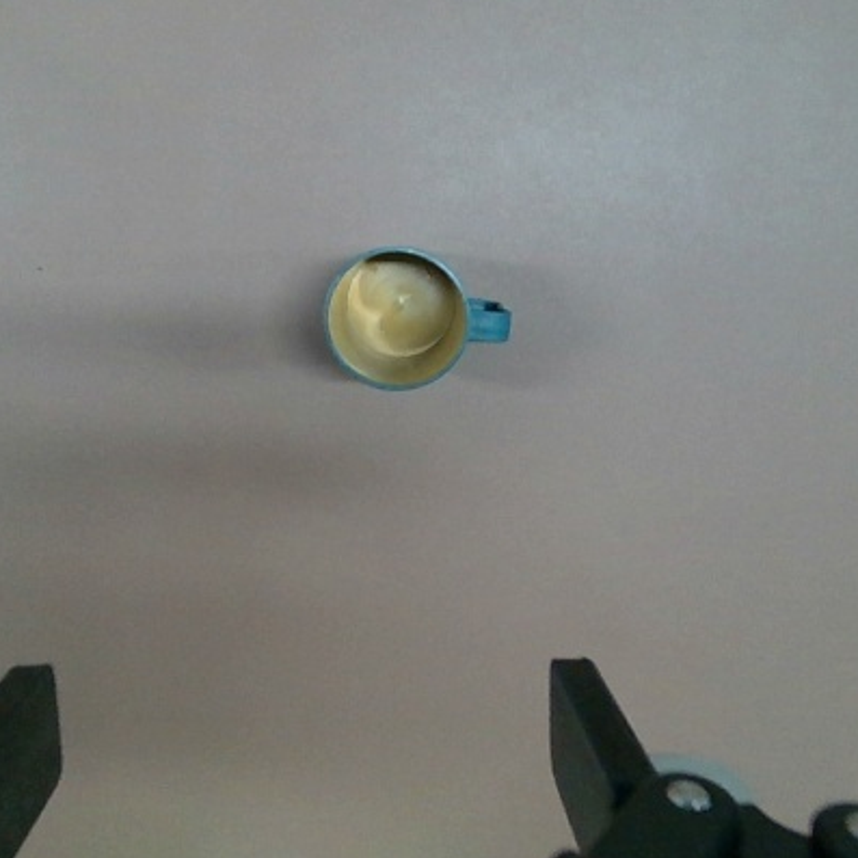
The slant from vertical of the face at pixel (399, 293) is 89 deg.
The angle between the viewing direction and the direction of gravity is 13 deg.
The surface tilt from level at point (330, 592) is 0 deg.
